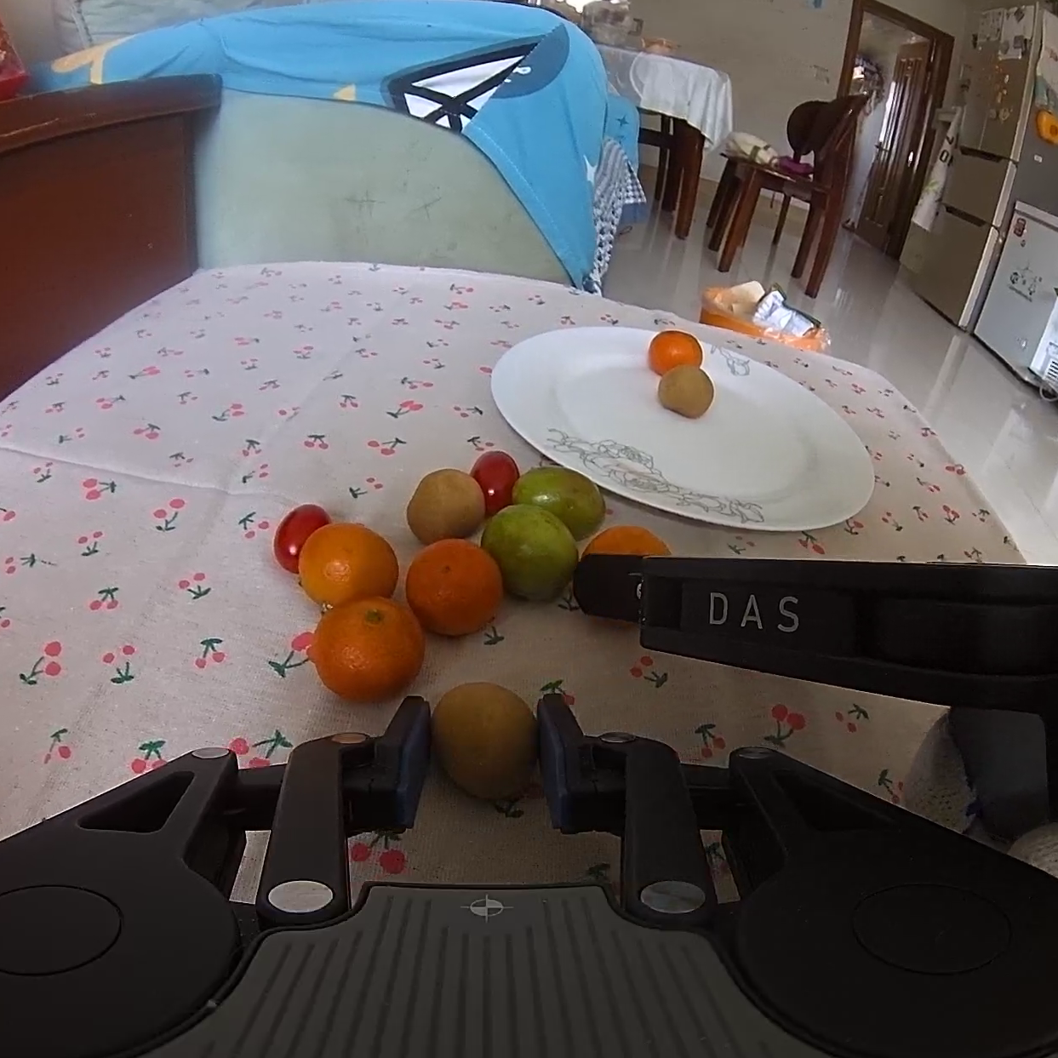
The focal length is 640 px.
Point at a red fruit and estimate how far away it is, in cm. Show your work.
Location: (296, 528)
Edges: (278, 563), (316, 505)
Size in the image = √((316 − 278)² + (563 − 505)²) = 69 px
Actual size ≈ 2.4 cm
Depth = focal length × actual size / size in the image = 640 × 2.4 / 69 = 22.3 cm
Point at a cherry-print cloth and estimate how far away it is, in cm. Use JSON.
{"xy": [73, 605], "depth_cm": 18.4}
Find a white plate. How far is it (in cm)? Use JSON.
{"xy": [769, 459], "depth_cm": 29.9}
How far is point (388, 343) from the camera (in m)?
0.36
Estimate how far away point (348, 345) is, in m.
0.35
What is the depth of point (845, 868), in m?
0.06
